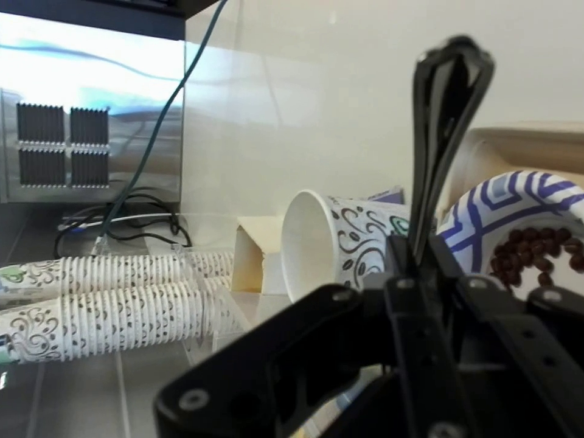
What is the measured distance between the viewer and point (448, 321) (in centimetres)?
13.1

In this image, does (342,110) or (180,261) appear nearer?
(342,110)

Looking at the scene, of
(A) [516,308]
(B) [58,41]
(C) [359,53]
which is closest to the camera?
(A) [516,308]

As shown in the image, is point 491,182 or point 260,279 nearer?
point 491,182

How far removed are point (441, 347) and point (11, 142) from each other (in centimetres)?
157.0

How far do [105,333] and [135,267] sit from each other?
14.1cm

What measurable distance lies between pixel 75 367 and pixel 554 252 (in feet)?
2.206

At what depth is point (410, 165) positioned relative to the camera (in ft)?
1.236

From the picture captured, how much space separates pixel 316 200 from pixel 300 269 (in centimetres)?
6.0

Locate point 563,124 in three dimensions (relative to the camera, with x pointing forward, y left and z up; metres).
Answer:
(0.212, -0.136, 0.047)

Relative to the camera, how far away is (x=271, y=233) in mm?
584

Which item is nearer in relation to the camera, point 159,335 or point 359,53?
point 359,53

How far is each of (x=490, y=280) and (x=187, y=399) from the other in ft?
0.290

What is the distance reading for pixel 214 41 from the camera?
3.318 feet

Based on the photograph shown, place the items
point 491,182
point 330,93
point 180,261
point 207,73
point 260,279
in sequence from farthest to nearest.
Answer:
1. point 207,73
2. point 180,261
3. point 260,279
4. point 330,93
5. point 491,182

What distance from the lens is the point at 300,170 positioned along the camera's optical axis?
59.5cm

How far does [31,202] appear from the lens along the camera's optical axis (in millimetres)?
1429

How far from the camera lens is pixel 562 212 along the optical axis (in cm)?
21.9

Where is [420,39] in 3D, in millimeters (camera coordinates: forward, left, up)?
(362, -107, 149)

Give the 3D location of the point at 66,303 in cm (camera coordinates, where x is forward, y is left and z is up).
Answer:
(61.9, 29.6, -11.2)

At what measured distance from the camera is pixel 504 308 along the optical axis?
0.363 ft

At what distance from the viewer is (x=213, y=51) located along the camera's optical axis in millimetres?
1027

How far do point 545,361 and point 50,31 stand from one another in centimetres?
158.0
